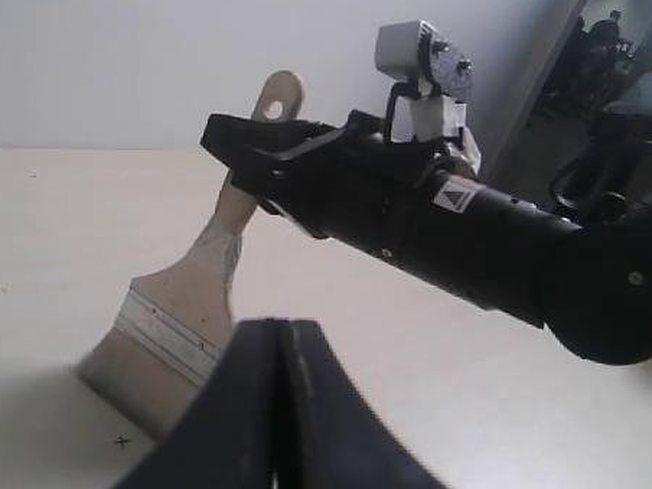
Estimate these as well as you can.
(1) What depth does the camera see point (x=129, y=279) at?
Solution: 0.569 m
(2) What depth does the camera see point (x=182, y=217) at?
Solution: 0.706 m
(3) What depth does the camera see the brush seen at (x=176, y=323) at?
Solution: 0.424 m
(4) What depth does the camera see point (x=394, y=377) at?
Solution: 0.591 m
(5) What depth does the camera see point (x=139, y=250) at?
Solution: 0.614 m
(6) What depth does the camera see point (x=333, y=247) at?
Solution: 0.777 m
